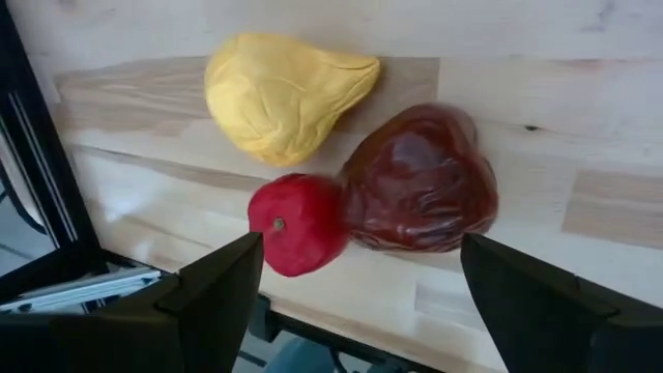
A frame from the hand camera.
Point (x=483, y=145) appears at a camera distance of 7.2 inches.
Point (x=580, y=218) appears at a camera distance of 7.0 inches.
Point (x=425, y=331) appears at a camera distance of 10.0 inches.
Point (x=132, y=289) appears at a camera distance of 15.5 inches.
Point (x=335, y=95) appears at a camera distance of 7.0 inches.
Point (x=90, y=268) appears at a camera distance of 16.3 inches.
